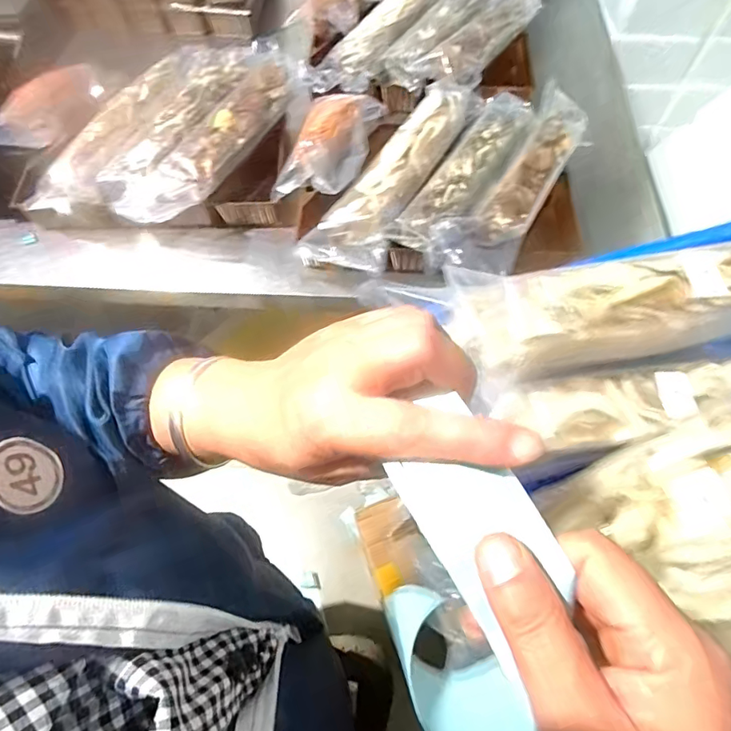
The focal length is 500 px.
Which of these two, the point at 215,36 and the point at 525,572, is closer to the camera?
the point at 525,572

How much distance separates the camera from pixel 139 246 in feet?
2.916

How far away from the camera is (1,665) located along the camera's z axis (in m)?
0.149

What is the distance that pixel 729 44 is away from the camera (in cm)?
118.7

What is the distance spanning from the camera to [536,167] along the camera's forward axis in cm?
79.9

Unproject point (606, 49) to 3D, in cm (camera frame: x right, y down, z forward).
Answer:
(54.8, -71.9, 112.9)

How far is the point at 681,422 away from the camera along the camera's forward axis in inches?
15.75

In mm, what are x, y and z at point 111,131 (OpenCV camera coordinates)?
(-432, -398, 844)

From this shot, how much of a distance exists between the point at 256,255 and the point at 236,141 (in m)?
0.190

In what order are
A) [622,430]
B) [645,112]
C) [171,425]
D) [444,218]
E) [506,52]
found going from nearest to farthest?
[171,425]
[622,430]
[444,218]
[506,52]
[645,112]

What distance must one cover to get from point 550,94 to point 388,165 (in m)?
0.345

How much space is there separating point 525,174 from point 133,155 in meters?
0.651

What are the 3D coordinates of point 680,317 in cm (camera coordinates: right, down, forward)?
(25.7, -3.9, 40.5)

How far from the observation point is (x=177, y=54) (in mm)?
902

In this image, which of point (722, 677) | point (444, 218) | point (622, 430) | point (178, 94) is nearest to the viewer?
point (722, 677)

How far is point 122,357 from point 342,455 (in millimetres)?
161

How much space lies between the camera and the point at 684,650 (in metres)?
0.151

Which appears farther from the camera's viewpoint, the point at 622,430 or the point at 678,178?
the point at 678,178

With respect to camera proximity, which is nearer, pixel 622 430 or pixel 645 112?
pixel 622 430

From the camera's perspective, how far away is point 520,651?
0.524 feet

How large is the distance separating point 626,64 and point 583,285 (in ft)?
4.106

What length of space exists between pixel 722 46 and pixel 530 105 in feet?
2.392

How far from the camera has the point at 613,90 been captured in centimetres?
102.9
